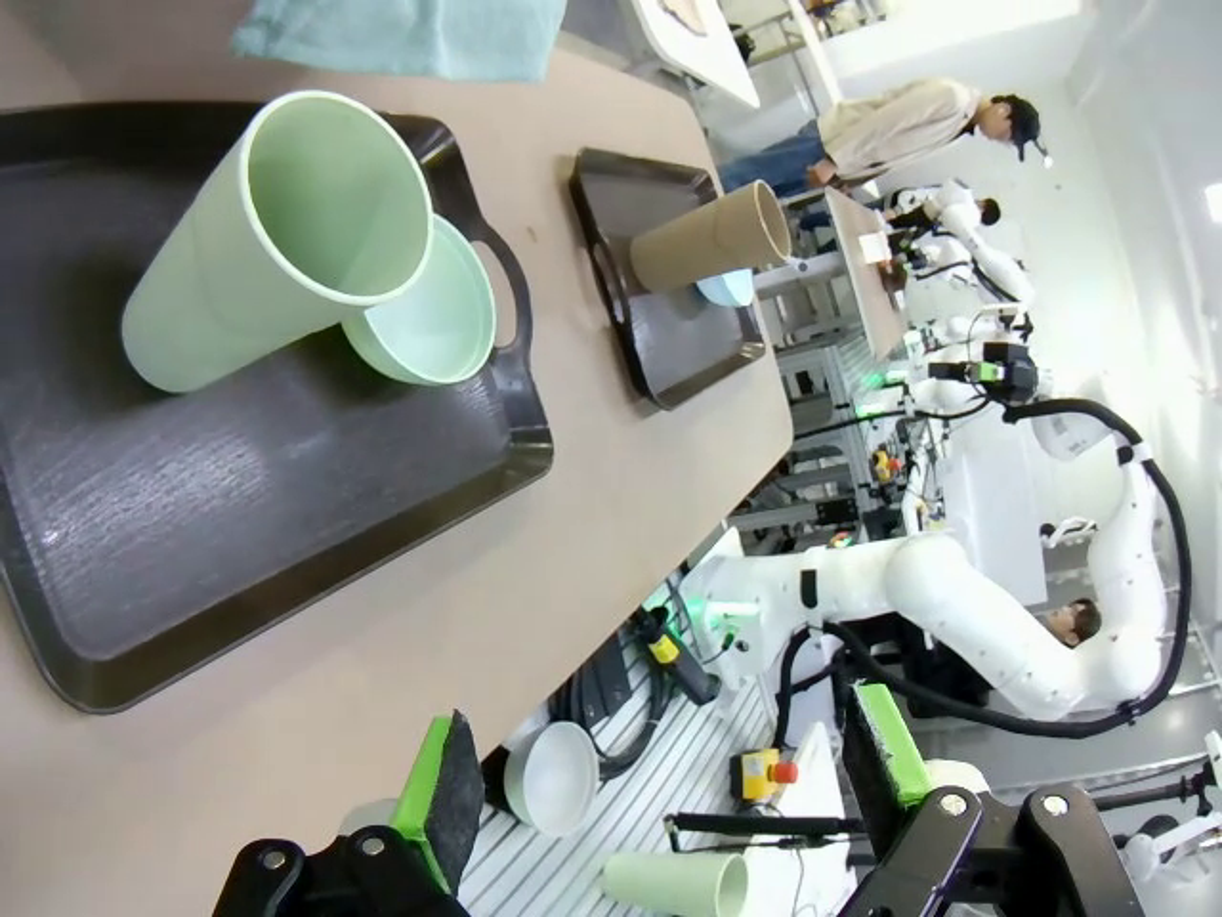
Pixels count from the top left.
**A vertical line sweeps across the photo from left to right. Which does it reach last, the brown tumbler located at (739, 230) or the pale green tumbler located at (308, 230)?**
the brown tumbler

**Making a collage where they overlap and the real depth order is kept, which of the pale green tumbler located at (308, 230) or the brown tumbler located at (739, 230) goes behind?**
the brown tumbler

**If the pale green tumbler located at (308, 230) drifted to the right in the image and the brown tumbler located at (739, 230) didn't move, would the two get closer horizontally?**
yes

